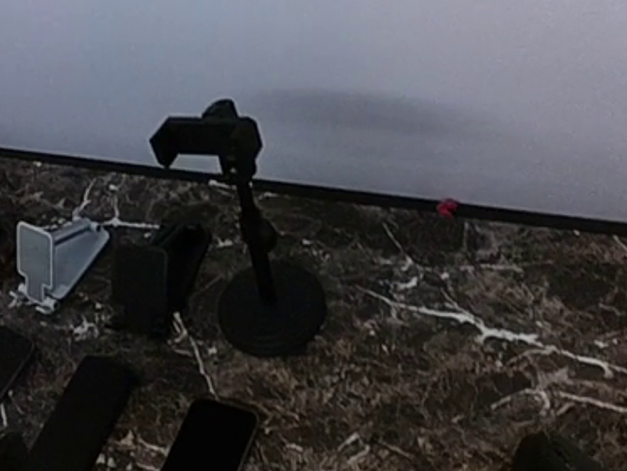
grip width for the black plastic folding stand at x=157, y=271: 0.091 metres.
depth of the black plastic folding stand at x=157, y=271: 0.584 metres.
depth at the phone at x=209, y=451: 0.484 metres.
